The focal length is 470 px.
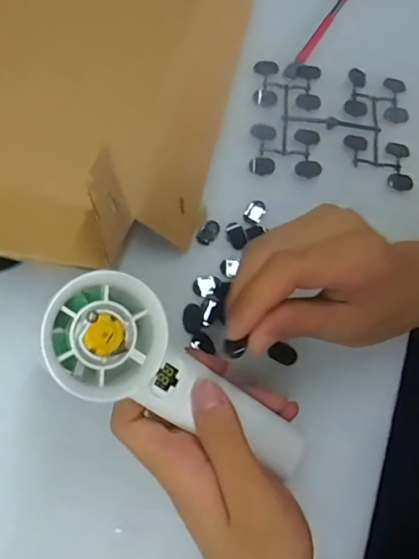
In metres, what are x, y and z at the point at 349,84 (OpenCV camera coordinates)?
(0.112, -0.157, 0.384)

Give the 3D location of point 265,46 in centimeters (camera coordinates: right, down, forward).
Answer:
(5.9, -24.6, 49.7)

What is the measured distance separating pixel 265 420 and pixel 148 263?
130 millimetres

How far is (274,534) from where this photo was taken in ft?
0.683

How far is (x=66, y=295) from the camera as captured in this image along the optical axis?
8.01 inches

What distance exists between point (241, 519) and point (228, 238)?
18.6 cm

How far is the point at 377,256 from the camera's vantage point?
0.219 meters

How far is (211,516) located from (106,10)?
40.1cm

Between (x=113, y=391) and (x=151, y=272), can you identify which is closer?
(x=113, y=391)

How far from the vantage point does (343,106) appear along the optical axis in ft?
1.229

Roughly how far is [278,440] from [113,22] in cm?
36.8

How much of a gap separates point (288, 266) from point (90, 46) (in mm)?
319

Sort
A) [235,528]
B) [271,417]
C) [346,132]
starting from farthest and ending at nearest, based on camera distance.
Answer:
[346,132]
[271,417]
[235,528]

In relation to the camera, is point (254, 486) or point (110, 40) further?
point (110, 40)

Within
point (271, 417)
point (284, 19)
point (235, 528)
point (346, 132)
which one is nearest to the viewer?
point (235, 528)

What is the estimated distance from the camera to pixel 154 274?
12.70 inches

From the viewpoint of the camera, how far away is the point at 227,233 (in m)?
0.339

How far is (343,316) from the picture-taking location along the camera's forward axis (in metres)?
0.236

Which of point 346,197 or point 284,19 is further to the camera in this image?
point 284,19

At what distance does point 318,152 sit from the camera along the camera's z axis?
0.364m

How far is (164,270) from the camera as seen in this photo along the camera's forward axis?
1.069 ft

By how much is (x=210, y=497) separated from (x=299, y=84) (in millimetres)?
310

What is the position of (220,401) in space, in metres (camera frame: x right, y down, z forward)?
(0.005, 0.058, 0.229)
